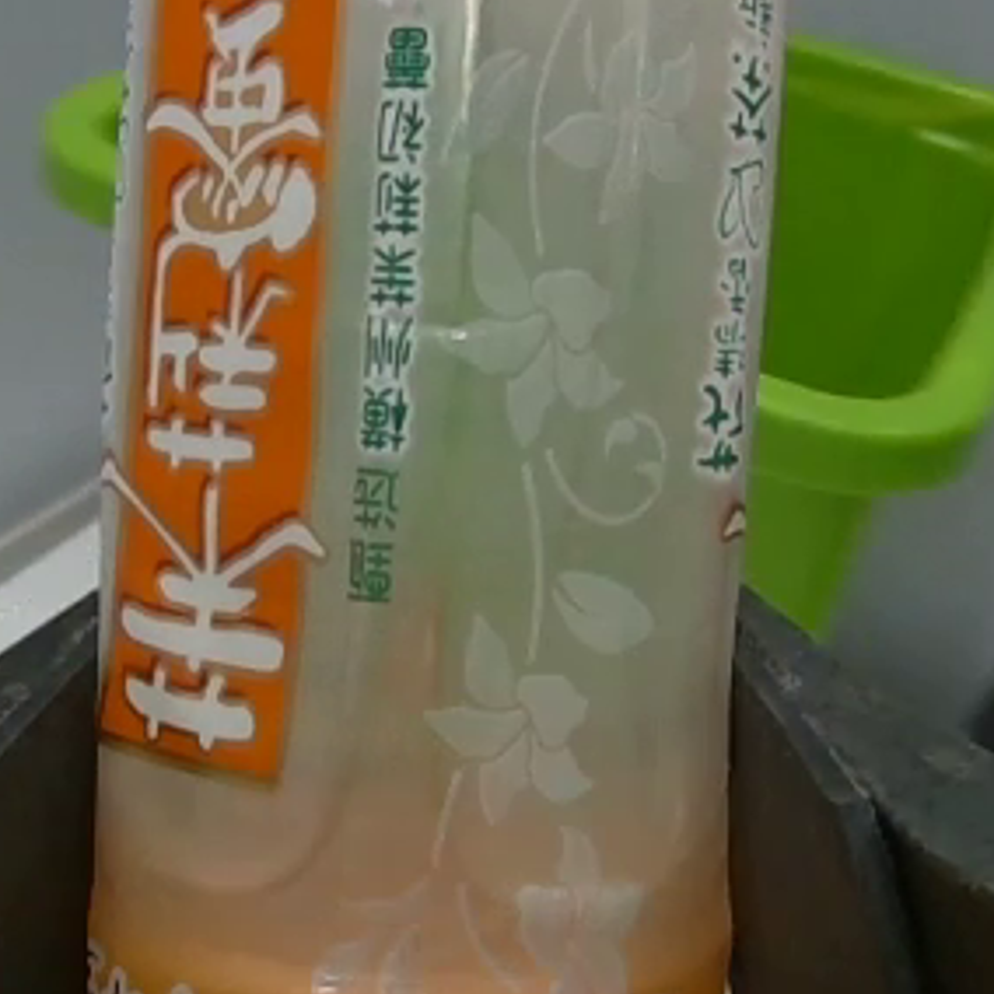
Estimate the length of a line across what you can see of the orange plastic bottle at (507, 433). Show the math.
Physical size ~ 4.8 cm
Endpoints: (110, 417), (746, 444)
Size in the image = sqrt((746 - 110)**2 + (444 - 417)**2) = 637 px
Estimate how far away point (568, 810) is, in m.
0.10
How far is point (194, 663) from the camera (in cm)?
9.7
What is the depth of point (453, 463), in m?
0.09
